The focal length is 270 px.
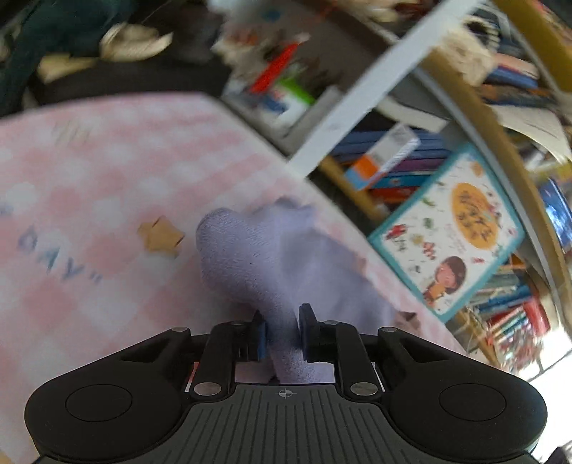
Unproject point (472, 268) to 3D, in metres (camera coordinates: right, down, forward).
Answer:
(0.361, 0.044, 0.428)

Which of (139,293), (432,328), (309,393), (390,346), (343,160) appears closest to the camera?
(309,393)

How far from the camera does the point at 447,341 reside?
42.7cm

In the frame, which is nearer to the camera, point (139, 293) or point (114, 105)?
point (139, 293)

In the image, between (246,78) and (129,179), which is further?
(246,78)

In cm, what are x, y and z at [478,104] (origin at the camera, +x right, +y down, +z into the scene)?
(31.9, -23.7, 31.2)

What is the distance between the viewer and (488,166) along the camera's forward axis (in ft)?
1.289

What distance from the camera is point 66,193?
0.137m

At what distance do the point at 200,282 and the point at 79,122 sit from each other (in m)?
0.198

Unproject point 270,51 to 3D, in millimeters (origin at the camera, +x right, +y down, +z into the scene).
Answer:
(-40, -459, 506)

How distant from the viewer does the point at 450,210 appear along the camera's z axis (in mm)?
417

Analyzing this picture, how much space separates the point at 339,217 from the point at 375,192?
0.130 meters

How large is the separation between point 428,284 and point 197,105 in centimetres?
49.7

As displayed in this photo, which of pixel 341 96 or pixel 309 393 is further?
pixel 341 96

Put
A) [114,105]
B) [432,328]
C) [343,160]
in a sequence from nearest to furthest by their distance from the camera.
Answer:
[114,105] < [432,328] < [343,160]

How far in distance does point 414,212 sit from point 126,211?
42.8 centimetres

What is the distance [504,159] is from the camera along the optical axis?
1.214 ft

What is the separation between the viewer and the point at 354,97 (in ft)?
1.182

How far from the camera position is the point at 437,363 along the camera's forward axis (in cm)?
6.6

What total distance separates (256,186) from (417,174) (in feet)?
1.082

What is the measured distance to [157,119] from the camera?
0.862 ft

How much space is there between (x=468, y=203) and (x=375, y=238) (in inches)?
7.86

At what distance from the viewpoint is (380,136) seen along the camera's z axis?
44.8 centimetres
